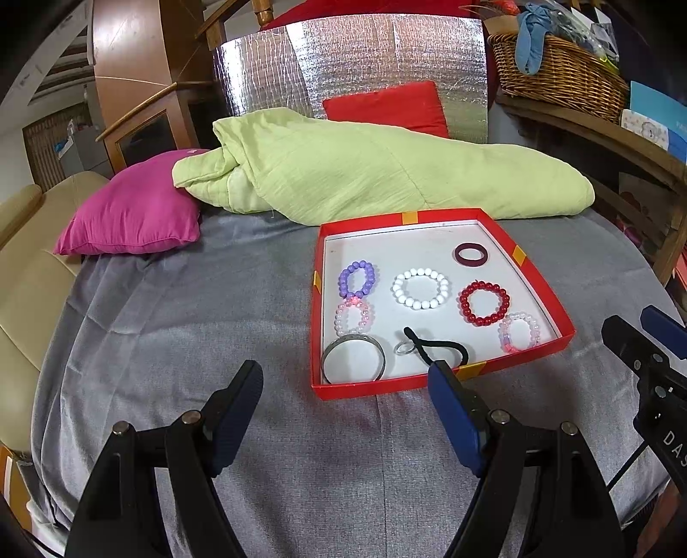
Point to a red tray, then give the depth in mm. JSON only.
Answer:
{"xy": [524, 260], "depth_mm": 281}

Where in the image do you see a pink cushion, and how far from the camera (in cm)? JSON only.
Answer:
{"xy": [132, 206], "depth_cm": 40.5}

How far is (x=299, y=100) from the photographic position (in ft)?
2.52

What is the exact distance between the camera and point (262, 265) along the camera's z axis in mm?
403

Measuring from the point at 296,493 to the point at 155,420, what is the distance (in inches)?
7.45

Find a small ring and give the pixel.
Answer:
(403, 348)

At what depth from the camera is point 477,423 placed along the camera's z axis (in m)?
0.07

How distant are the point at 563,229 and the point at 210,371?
2.053 ft

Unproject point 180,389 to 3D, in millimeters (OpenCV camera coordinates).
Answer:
(-189, 111, 251)

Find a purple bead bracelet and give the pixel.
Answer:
[357, 279]

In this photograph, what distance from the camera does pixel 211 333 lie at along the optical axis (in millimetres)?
310

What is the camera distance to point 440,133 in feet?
2.42

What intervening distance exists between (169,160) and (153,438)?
67.4 centimetres

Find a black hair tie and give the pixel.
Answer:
(438, 350)

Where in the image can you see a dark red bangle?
[471,254]

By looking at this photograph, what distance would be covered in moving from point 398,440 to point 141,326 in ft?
1.38

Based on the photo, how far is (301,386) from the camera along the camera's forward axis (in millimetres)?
242

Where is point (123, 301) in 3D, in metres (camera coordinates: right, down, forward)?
(-0.464, 0.013, 0.414)

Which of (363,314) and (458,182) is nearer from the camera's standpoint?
(363,314)

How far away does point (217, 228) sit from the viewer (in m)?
0.50

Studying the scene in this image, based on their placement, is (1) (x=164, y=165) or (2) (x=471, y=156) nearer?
(2) (x=471, y=156)

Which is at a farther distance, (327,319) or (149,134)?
(149,134)

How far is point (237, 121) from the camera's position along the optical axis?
41.4 centimetres
